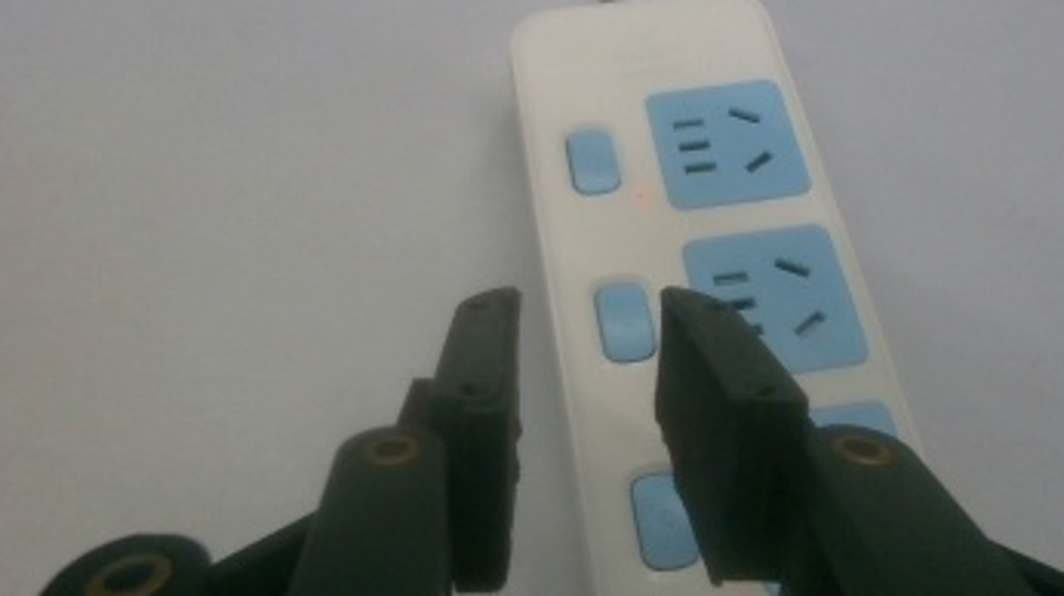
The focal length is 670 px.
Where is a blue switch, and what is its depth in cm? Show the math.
Position in the image: (619, 299)
Edge pixels: (618, 283), (631, 362)
Apparent size = sqrt((631 - 618)^2 + (362 - 283)^2) = 80 px
Real size: about 1.8 cm
Depth = focal length * real size / apparent size = 670 * 1.8 / 80 = 15.1 cm
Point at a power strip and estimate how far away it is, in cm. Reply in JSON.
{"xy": [684, 198], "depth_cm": 15.8}
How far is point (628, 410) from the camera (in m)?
0.140
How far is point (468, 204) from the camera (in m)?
0.192
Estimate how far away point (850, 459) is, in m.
0.067
